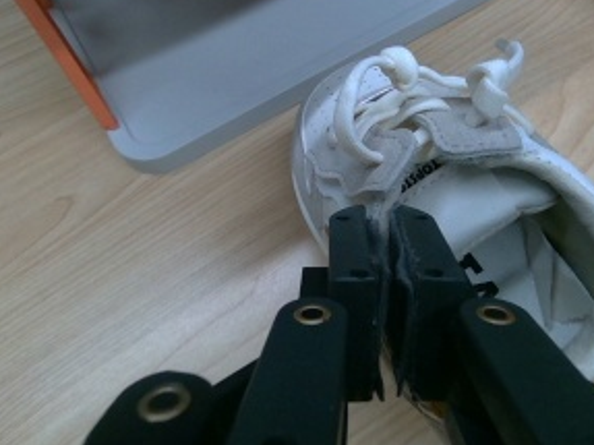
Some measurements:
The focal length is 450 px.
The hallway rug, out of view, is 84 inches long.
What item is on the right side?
Sneaker
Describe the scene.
A black gripper is closed at the side of a white lace-up sneaker on a light wood-grain surface. A flat grey object with an orange edge is at the top left.
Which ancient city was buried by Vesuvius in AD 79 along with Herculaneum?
Pompeii
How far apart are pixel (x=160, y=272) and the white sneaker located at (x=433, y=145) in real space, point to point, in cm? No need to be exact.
roughly 13 cm
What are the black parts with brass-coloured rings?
They are the jaws of a gripper.
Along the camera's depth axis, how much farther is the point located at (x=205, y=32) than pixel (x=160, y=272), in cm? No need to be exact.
roughly 5 cm
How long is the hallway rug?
84 inches
